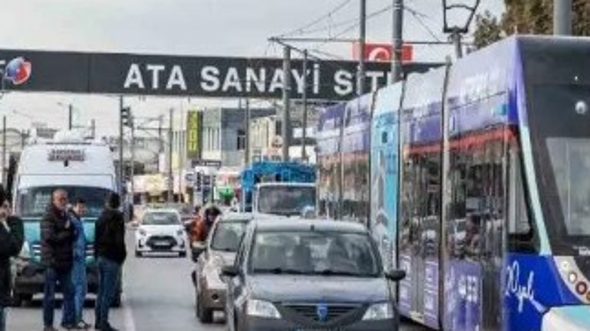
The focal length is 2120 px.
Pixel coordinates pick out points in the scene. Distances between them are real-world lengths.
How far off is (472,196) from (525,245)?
273cm

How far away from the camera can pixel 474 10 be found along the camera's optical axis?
4116 centimetres

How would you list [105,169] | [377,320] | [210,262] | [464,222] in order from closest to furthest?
[377,320] → [464,222] → [210,262] → [105,169]

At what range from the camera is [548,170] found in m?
21.2

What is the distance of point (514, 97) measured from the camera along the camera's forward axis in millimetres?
21663

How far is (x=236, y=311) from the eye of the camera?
21.3m

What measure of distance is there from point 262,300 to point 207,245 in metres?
10.9

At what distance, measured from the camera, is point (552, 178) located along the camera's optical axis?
21.2 metres

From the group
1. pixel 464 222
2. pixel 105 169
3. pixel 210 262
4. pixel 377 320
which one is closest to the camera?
pixel 377 320

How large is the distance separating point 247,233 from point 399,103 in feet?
28.5

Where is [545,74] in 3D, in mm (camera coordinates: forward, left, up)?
(21705, -2572, 938)

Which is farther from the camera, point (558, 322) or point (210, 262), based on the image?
point (210, 262)

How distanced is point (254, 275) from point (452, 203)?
461cm

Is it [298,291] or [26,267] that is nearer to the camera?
[298,291]

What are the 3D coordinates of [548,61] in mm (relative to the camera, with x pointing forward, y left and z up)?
(21746, -2616, 1072)

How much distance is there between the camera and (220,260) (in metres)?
30.1

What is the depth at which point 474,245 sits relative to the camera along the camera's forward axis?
2364 centimetres

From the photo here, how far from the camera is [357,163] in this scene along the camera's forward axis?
3538 centimetres

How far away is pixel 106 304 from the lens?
93.2 feet

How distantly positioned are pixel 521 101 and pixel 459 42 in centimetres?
2480

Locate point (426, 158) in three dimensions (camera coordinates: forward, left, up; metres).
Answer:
(27.82, -1.73, 0.10)

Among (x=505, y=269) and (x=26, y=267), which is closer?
(x=505, y=269)

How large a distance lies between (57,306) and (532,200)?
15.9 meters
